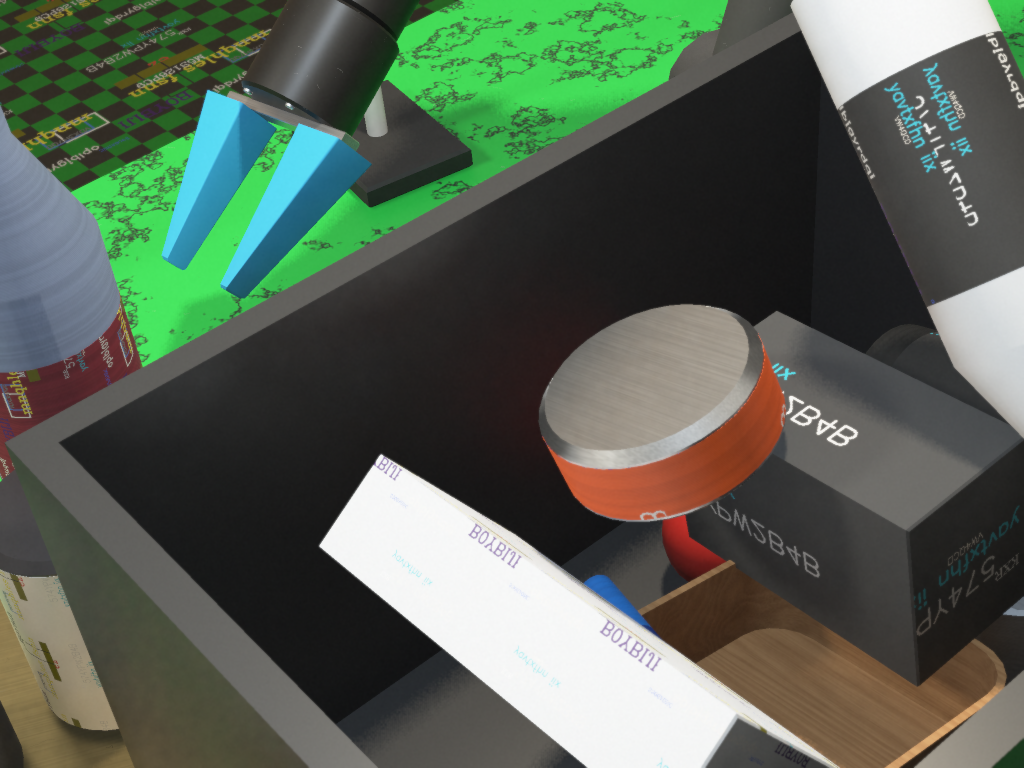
- Width across the can near <663, 413>, please. (Unit: centimetres) No need to be exact.
- roughly 8 centimetres
- How much distance lies between the box near <877, 506> and the can near <663, 413>, point to point (centimetres)? No need to be exact.
- roughly 8 centimetres
